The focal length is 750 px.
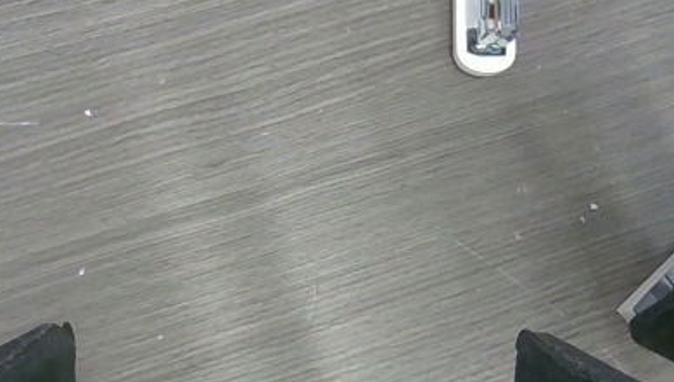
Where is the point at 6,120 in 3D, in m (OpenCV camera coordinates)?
(-0.150, -0.032, 0.335)

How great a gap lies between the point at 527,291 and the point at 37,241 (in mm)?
229

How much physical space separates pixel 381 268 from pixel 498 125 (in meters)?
0.092

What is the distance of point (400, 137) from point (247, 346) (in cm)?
12.2

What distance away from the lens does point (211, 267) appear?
1.106 feet

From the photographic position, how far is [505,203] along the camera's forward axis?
14.33 inches

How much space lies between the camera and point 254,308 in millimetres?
337

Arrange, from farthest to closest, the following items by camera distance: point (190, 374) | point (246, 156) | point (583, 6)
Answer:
point (583, 6) → point (246, 156) → point (190, 374)

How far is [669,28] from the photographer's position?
0.394 meters

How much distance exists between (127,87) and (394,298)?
0.518 ft

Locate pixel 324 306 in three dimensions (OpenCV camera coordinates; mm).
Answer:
(-6, 54, 342)

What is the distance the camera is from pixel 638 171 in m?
0.378

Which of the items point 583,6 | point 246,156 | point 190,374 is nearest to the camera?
point 190,374

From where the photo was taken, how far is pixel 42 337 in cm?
13.0

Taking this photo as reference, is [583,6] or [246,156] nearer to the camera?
[246,156]

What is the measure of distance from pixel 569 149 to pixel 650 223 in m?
0.055

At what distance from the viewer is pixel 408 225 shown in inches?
13.96

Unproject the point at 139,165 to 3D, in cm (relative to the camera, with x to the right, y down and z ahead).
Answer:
(-9.1, -1.2, 34.0)

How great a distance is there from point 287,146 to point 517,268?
12.4 cm

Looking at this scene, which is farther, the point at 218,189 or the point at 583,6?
the point at 583,6

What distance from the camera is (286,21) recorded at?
364mm

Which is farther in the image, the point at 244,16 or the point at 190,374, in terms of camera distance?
the point at 244,16

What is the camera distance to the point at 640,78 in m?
0.387
